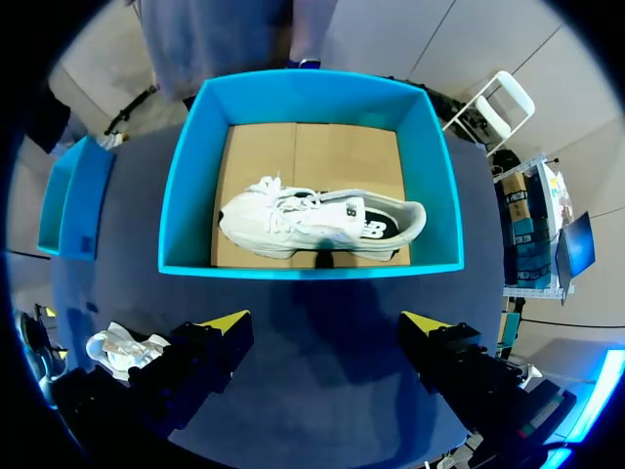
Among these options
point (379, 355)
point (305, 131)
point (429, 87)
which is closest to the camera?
point (379, 355)

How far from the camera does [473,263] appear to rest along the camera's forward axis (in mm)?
376

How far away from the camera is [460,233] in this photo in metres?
0.226

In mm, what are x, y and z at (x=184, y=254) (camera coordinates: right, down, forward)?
(-192, 19, 230)

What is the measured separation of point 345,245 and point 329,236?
0.034 metres

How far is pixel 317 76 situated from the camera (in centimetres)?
24.4

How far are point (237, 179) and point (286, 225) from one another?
0.559 ft

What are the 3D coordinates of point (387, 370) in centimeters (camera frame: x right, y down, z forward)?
(11.7, 25.1, 32.6)

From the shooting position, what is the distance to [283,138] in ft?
1.165

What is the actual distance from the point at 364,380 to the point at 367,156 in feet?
1.409

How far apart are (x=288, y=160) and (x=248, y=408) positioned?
1.616 ft

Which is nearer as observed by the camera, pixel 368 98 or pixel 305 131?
pixel 368 98

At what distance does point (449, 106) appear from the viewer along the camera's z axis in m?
1.399

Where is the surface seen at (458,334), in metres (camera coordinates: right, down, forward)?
(0.059, 0.042, 0.071)

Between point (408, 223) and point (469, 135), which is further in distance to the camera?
point (469, 135)

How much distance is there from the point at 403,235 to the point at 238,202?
8.92 inches

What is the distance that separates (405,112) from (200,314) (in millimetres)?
535

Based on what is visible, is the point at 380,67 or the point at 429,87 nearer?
the point at 380,67

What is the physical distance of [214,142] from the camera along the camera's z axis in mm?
295

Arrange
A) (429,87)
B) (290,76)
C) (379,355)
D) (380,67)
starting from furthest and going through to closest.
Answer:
(429,87) > (380,67) > (379,355) > (290,76)

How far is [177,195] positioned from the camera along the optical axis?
20.8 centimetres

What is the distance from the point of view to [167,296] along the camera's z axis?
0.297 m

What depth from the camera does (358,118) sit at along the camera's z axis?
0.353 metres
